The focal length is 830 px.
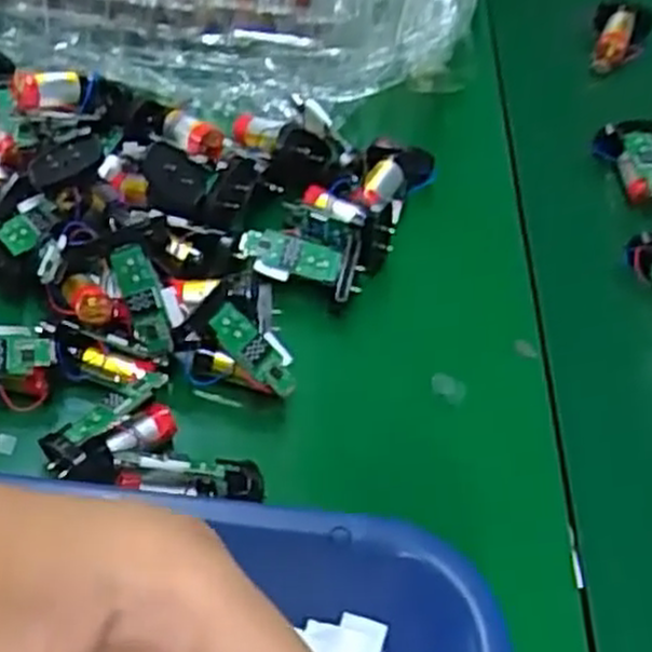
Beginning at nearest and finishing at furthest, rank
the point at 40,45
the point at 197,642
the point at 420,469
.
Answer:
1. the point at 197,642
2. the point at 420,469
3. the point at 40,45

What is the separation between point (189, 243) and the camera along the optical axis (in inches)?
14.42

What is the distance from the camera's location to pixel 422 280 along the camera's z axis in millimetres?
414

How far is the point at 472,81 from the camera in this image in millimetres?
470

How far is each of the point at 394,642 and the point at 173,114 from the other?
0.802 feet

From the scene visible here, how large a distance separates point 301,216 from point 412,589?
0.184m

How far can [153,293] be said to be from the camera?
0.314m

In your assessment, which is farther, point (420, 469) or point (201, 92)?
point (201, 92)

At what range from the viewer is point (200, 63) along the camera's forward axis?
436 mm

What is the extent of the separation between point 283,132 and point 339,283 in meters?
0.082

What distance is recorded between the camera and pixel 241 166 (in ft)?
1.236

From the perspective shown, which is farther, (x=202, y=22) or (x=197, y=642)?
(x=202, y=22)

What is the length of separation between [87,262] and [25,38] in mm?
162

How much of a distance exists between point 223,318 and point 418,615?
0.129 meters

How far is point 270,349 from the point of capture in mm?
331

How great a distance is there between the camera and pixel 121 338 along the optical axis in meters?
0.321

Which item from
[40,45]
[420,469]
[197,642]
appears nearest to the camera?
[197,642]

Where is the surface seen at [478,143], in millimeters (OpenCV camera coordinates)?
(78, -97, 476)

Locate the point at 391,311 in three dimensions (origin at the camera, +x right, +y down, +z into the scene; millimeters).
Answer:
(28, -6, 401)

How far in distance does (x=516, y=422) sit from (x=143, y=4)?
0.265 meters

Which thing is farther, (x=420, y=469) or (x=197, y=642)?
(x=420, y=469)

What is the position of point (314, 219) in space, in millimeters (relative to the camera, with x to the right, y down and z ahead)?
(-7, -48, 392)

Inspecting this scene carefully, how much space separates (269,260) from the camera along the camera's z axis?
36.7cm
